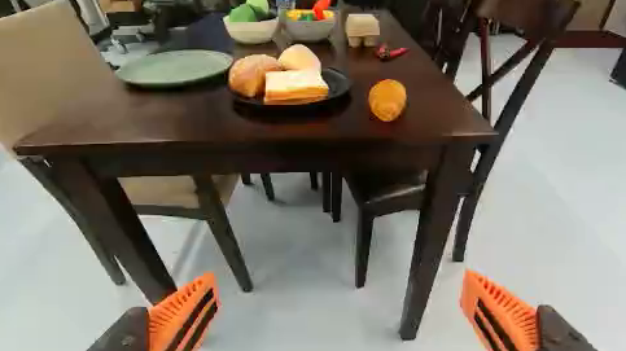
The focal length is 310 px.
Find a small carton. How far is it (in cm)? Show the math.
Position in the image: (363, 29)
Opposite edges: (345, 30), (380, 30)
Apparent size = 380 - 345 = 35 px
Physical size ~ 10.2 cm
Distance from the camera = focal length * physical size / apparent size = 310 * 10.2 / 35 = 90.3 cm
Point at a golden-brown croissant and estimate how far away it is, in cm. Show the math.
Position in the image: (389, 99)
Opposite edges: (368, 100), (406, 100)
Apparent size = 406 - 368 = 38 px
Physical size ~ 6.6 cm
Distance from the camera = focal length * physical size / apparent size = 310 * 6.6 / 38 = 53.8 cm
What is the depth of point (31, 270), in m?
1.21
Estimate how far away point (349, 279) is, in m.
1.16
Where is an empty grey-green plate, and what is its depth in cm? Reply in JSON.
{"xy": [175, 68], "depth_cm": 74.4}
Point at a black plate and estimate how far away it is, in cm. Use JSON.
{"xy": [253, 104], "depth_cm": 56.9}
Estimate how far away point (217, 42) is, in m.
0.98
